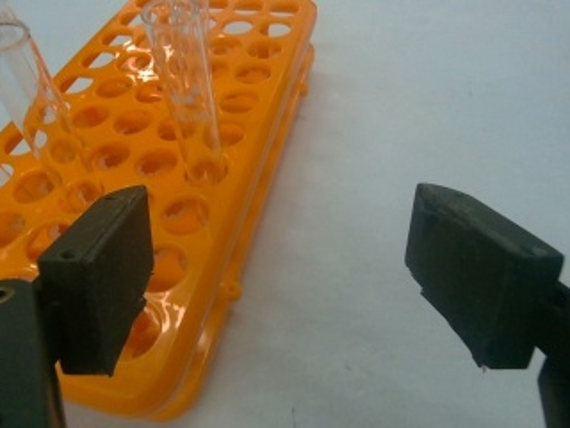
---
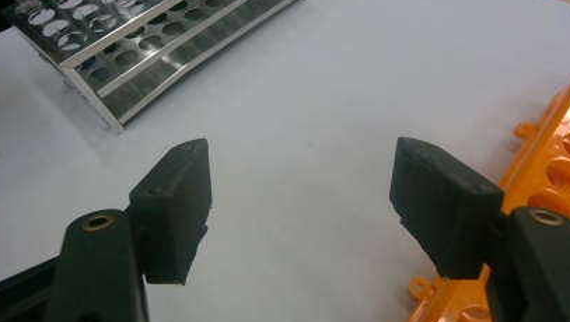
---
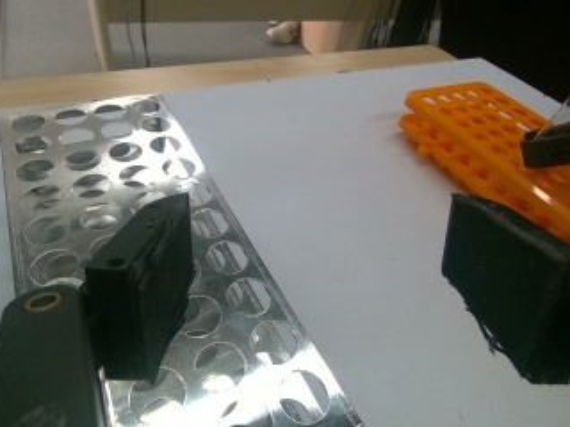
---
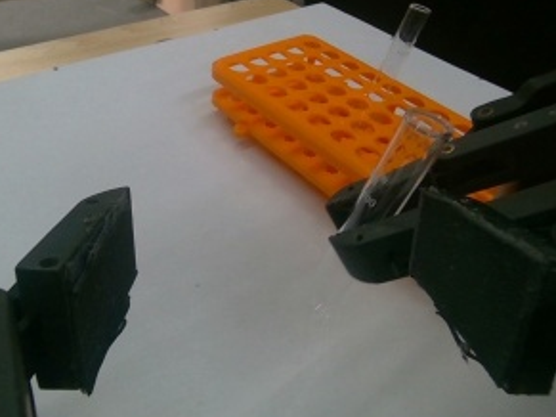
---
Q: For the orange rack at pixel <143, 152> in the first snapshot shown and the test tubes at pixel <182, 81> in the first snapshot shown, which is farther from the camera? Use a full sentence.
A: Ranking the orange rack at pixel <143, 152> in the first snapshot shown and the test tubes at pixel <182, 81> in the first snapshot shown by depth, the farther comes out as the orange rack.
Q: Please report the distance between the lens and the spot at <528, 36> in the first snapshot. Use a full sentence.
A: The range from the camera to the spot at <528, 36> in the first snapshot is 28.9 cm.
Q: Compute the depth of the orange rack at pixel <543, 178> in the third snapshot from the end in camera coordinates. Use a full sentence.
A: The distance between the lens and the orange rack at pixel <543, 178> in the third snapshot from the end is 14.8 cm.
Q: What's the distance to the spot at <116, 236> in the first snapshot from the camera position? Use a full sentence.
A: The spot at <116, 236> in the first snapshot sits 7.6 cm from the camera.
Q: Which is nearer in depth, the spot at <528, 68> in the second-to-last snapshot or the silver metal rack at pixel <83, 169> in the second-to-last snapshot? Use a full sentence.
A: Of the spot at <528, 68> in the second-to-last snapshot and the silver metal rack at pixel <83, 169> in the second-to-last snapshot, nearest the camera position is the silver metal rack at pixel <83, 169> in the second-to-last snapshot.
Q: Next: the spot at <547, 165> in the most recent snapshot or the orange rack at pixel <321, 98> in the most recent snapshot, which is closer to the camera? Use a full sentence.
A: Comparing the spot at <547, 165> in the most recent snapshot and the orange rack at pixel <321, 98> in the most recent snapshot, the smaller distance from the camera belongs to the spot at <547, 165> in the most recent snapshot.
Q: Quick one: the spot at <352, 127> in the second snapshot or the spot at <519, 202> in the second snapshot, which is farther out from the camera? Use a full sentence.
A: Between the spot at <519, 202> in the second snapshot and the spot at <352, 127> in the second snapshot, the object deeper in the scene is the spot at <352, 127> in the second snapshot.
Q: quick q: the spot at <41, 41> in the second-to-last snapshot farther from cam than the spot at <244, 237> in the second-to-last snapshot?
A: Yes
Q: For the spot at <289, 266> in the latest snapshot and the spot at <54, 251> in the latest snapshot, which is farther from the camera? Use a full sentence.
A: Comparing the spot at <289, 266> in the latest snapshot with the spot at <54, 251> in the latest snapshot, the object at greater depth is the spot at <289, 266> in the latest snapshot.
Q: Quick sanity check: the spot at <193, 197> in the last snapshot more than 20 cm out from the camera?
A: Yes
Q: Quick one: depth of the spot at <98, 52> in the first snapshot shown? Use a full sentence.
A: From the lens, the spot at <98, 52> in the first snapshot shown is about 20.8 cm away.
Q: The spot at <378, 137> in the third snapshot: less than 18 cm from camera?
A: No
